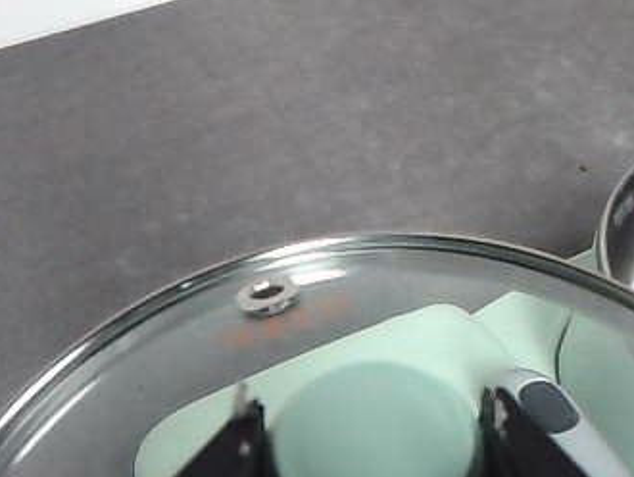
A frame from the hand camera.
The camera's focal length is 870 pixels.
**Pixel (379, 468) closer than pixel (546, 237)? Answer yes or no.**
Yes

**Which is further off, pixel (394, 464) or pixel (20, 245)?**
pixel (20, 245)

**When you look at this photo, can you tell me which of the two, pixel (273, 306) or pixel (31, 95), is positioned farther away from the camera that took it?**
pixel (31, 95)

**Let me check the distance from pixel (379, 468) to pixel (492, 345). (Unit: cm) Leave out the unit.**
8.6

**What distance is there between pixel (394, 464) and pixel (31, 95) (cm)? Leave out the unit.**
55.1

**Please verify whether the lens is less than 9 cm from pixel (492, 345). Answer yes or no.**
No

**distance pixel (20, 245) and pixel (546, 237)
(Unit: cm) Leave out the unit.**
31.2

